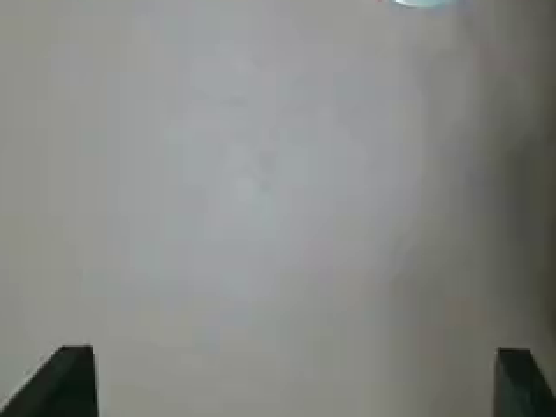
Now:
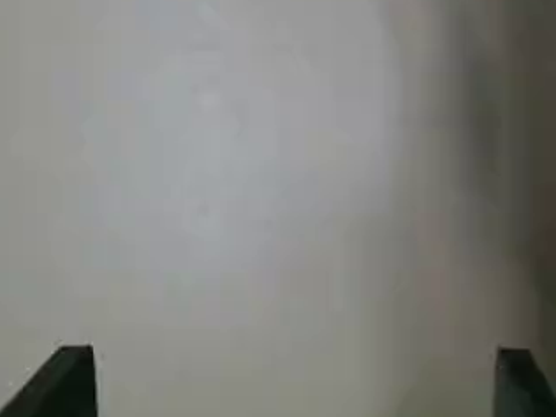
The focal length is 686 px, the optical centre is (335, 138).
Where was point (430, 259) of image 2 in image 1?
[457, 318]
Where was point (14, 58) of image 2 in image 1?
[52, 108]
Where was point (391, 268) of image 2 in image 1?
[418, 325]
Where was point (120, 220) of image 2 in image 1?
[149, 268]
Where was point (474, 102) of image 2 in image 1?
[506, 163]
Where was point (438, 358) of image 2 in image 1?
[464, 416]
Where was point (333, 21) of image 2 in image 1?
[366, 80]
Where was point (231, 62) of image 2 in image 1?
[263, 117]
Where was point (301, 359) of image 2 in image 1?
[325, 412]
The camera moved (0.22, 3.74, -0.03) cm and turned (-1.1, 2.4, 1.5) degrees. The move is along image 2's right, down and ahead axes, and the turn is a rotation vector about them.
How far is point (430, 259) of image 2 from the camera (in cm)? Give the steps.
Match in image 1: (457, 318)
Lens distortion: small
With the camera's turn undone = (457, 318) rotated by (1.1, -2.4, -1.5) degrees = (431, 300)
Shift in y = 300 - 259 = 41 px
Pixels from centre = 300 - 138 = 162 px
Depth = (focal length * move down - pixels from centre * move ahead) / shift = (686 * 3.74 - 162 * (-0.03)) / 41 = (2565.64 - (-4.86)) / 41 = 2570.5 / 41 = 62.7 cm
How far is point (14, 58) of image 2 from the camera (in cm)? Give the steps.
Match in image 1: (52, 108)
Lens distortion: small
With the camera's turn undone = (52, 108) rotated by (1.1, -2.4, -1.5) degrees = (17, 102)
Shift in y = 102 - 58 = 44 px
Pixels from centre = 102 - 138 = -36 px
Depth = (focal length * move down - pixels from centre * move ahead) / shift = (686 * 3.74 - (-36) * (-0.03)) / 44 = (2565.64 - 1.08) / 44 = 2564.56 / 44 = 58.3 cm
